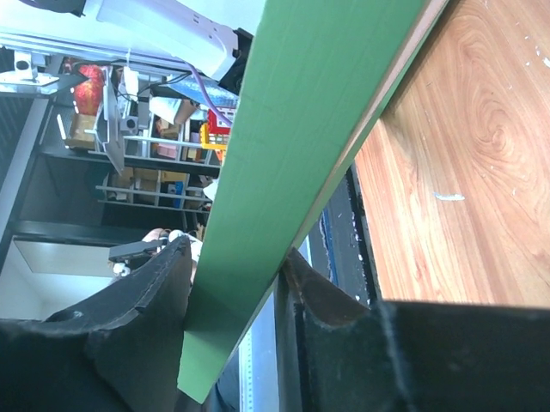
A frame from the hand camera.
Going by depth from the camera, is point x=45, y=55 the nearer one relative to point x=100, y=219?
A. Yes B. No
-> A
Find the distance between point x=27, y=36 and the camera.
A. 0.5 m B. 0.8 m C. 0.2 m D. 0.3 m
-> B
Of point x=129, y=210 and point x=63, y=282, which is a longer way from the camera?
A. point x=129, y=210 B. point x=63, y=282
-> A
